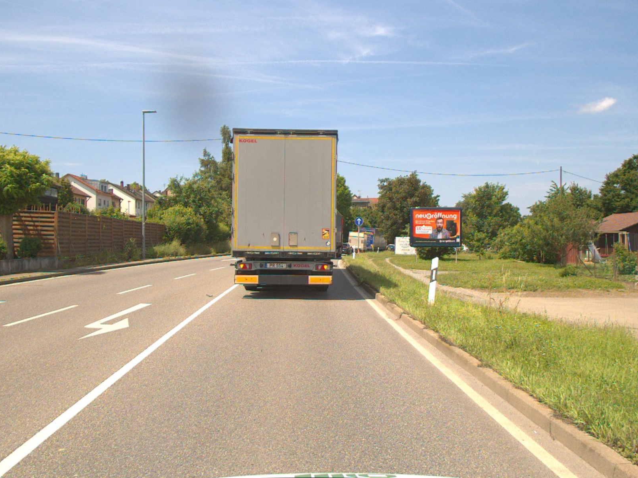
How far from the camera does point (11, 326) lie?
10488 mm

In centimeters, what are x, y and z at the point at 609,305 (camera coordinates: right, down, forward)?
(875, 190, 1954)

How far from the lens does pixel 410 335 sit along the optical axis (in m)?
10.0

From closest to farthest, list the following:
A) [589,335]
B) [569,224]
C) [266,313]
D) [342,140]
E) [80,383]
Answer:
[80,383] < [589,335] < [266,313] < [342,140] < [569,224]

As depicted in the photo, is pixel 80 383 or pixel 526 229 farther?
pixel 526 229

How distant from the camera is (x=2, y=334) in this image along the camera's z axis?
955 cm

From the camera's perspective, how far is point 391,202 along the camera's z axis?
7164 cm

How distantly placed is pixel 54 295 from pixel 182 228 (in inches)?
1136

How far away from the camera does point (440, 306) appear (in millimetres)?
12008

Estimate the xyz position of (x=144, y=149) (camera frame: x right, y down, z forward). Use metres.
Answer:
(-9.96, -4.84, 36.50)

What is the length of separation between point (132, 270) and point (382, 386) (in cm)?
2153

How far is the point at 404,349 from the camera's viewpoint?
884 centimetres

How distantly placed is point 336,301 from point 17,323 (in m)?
7.13

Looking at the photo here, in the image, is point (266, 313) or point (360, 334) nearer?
point (360, 334)

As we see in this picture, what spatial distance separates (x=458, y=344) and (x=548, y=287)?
1839cm

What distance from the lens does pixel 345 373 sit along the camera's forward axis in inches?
287

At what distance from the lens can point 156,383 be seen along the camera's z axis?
21.6 ft

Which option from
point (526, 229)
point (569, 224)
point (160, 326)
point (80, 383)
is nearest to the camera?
point (80, 383)

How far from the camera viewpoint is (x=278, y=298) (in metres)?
15.8

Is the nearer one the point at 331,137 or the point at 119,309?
the point at 119,309

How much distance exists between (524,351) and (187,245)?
40.3 m

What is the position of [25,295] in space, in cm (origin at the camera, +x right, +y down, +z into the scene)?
(-713, 131, 1556)

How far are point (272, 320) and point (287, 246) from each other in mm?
3924
